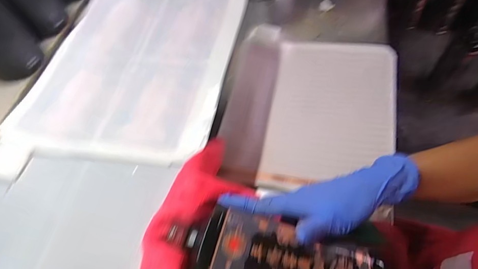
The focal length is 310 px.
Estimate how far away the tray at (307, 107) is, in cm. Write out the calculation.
Edge pixels: (218, 131), (395, 131)
Real span ≈ 33.2 cm
Span in pixels = 395 - 218 = 177 px
Distance = focal length * real span / span in pixels = 310 * 33.2 / 177 = 58.1 cm
